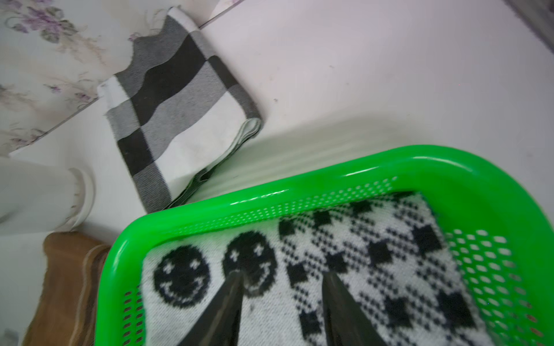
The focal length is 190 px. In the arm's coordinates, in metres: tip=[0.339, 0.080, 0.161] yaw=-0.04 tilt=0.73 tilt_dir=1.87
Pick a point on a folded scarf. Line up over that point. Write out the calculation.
Folded scarf: at (360, 255)
Spot straight below the gripper: (307, 252)
Gap right in the image ≈ 0.047 m
Gap up in the image ≈ 0.000 m
Image right, in the arm's axes = (cos(yaw), sin(yaw)) = (cos(-0.04), sin(-0.04)) = (0.999, -0.040)
Image up, in the arm's axes = (-sin(yaw), cos(yaw)) = (0.040, 0.999)
Move = gap right · image right + gap up · image up = 0.047 · (0.999, -0.040) + 0.000 · (0.040, 0.999) = (0.047, -0.002) m
Goal = tip + move = (0.339, 0.080) + (0.047, -0.002) = (0.386, 0.078) m
Distance to move = √(0.047² + (-0.002)²) = 0.047 m
Lined up already (within 0.02 m)? 0.047 ≥ 0.02, so no
